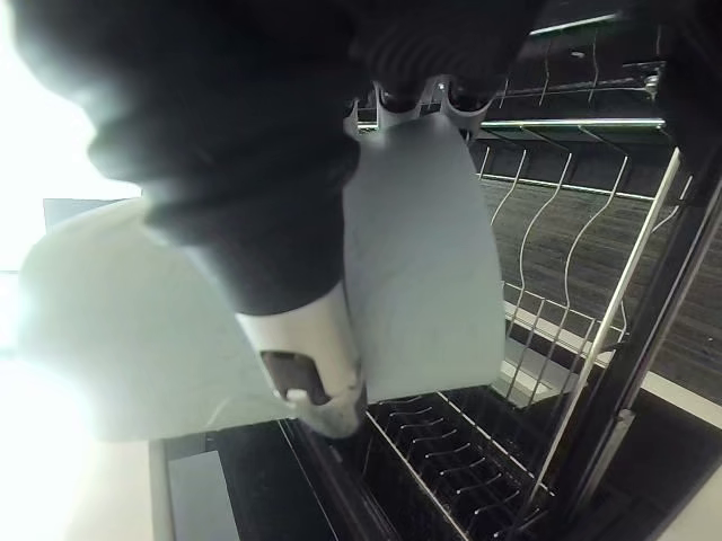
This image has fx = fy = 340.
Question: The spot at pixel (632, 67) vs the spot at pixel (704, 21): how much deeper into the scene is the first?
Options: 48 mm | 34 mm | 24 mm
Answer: 48 mm

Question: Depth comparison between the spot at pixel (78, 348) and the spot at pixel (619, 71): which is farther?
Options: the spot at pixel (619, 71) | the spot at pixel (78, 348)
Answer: the spot at pixel (619, 71)

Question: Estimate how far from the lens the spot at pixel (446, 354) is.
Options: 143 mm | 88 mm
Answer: 88 mm

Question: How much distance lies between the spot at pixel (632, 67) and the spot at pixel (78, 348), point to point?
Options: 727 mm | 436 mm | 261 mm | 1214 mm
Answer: 261 mm

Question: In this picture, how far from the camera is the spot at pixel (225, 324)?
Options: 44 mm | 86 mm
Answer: 86 mm

